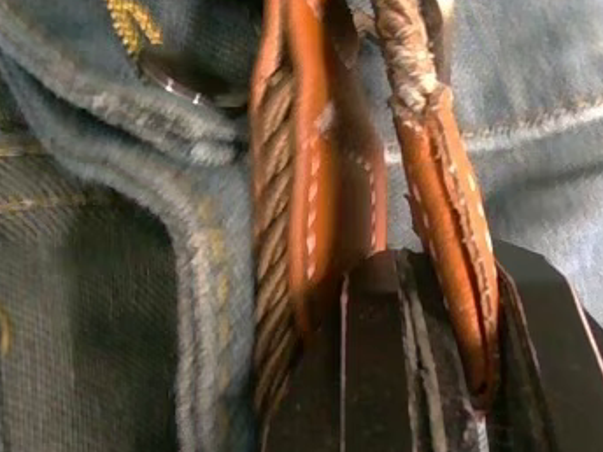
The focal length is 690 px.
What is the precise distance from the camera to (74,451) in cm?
9.3

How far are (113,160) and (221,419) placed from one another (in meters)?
0.04

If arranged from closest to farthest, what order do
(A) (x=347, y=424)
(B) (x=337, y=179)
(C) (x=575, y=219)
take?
(A) (x=347, y=424), (B) (x=337, y=179), (C) (x=575, y=219)

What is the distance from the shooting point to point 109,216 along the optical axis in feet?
0.33

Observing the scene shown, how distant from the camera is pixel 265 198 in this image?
0.263 ft

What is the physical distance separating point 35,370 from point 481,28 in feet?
0.33

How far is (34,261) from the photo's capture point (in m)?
0.10

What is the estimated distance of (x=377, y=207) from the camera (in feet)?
0.30

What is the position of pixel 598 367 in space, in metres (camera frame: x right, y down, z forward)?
(0.029, 0.014, 0.063)

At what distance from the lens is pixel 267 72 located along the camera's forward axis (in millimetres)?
82

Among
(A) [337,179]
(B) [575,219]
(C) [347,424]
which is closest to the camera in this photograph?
(C) [347,424]

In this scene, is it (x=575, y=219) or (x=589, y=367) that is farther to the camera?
(x=575, y=219)

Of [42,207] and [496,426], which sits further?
[42,207]

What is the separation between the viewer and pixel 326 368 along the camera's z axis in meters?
0.07

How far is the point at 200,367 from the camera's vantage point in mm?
80

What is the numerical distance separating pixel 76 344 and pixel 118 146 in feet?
0.09

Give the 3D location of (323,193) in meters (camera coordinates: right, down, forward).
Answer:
(0.003, -0.004, 0.080)

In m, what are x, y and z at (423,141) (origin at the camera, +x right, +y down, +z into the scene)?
(0.014, -0.009, 0.075)

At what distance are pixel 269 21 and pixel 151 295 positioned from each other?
0.133 ft

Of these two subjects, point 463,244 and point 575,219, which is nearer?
point 463,244

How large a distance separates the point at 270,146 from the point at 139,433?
4.3 cm

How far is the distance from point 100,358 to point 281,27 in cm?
5.0

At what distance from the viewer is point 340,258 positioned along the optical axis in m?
0.08
